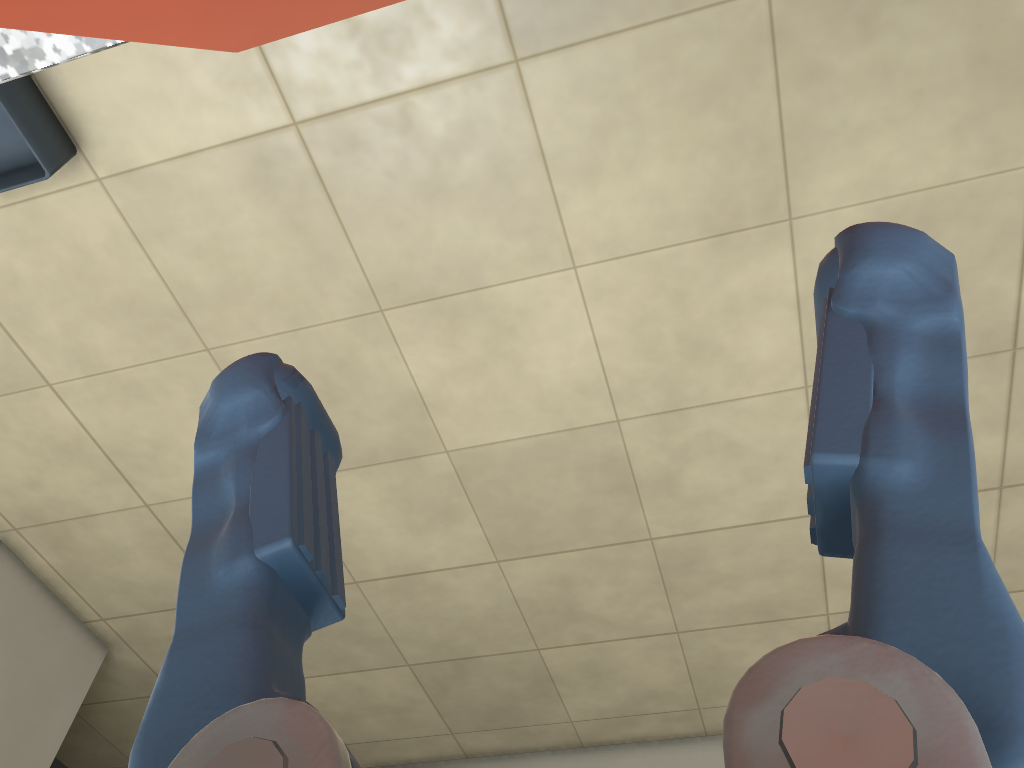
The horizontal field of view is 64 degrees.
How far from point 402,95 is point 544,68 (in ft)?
0.60

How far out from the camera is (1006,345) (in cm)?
122.4

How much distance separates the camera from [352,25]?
3.247ft

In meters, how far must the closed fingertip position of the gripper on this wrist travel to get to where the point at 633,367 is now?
1.18

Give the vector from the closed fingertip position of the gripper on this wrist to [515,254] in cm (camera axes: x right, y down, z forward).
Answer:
(-0.1, -17.9, 105.0)

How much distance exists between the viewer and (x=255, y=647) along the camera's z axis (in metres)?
0.09

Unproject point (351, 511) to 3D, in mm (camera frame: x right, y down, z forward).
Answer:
(-298, 237, 1532)

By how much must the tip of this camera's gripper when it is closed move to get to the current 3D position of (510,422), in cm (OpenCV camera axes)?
(-0.9, 6.9, 125.0)

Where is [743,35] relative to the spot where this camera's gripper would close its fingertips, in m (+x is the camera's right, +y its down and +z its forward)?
(0.267, -0.406, 0.850)

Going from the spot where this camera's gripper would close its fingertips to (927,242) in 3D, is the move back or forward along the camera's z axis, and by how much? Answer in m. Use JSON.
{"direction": "back", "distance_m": 0.024}

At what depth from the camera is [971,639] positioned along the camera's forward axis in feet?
0.21

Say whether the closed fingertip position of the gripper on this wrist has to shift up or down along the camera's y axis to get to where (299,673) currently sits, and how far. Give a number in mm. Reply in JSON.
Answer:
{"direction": "down", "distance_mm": 38}

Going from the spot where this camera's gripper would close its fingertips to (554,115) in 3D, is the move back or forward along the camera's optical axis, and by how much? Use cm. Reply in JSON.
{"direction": "forward", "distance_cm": 92.2}

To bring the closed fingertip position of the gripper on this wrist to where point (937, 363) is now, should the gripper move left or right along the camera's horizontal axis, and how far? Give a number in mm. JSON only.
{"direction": "right", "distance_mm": 40}

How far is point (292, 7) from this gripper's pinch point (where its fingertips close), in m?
0.08

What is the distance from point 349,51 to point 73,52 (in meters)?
0.76

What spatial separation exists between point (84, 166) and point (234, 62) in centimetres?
27.8

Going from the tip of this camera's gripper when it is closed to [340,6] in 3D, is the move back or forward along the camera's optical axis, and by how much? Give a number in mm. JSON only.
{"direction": "forward", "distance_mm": 35}

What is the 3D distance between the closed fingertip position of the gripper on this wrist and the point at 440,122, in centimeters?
99.7

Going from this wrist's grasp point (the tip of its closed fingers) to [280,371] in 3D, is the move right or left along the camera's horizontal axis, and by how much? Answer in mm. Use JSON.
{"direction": "left", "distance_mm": 40}
